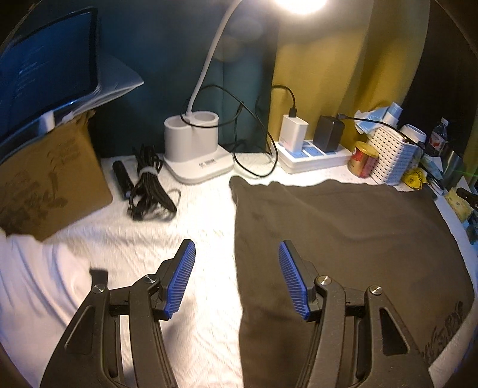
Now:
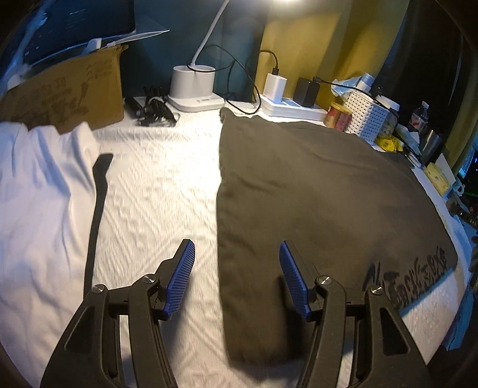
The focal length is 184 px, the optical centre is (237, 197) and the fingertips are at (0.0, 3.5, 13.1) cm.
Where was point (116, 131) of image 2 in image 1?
[105, 232]
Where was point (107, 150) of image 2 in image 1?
[100, 261]
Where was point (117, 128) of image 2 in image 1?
[105, 228]
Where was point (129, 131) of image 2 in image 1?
[120, 233]
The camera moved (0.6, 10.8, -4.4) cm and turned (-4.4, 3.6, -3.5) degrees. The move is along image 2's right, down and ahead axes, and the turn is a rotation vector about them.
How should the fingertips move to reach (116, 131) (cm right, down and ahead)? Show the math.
Match in image 1: (105, 232)
Lens distortion: too large to triangulate
Depth ≈ 20.3 cm
Right of the camera ≈ -16.7 cm
Down from the camera ≈ -9.1 cm
Offset = (right, down, depth) − fingertips = (-16.7, -9.1, 20.3) − (0.0, 3.5, 13.1) = (-16.7, -12.6, 7.2) cm
Would the fingertips close on that exact spot? no
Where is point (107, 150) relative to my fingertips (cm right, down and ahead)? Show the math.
Match in image 1: (100, 261)
Lens distortion: too large to triangulate
Depth ≈ 18.8 cm
Right of the camera ≈ -16.6 cm
Down from the camera ≈ -6.1 cm
Offset = (right, down, depth) − fingertips = (-16.6, -6.1, 18.8) − (0.0, 3.5, 13.1) = (-16.6, -9.6, 5.7) cm
Would the fingertips close on that exact spot? no
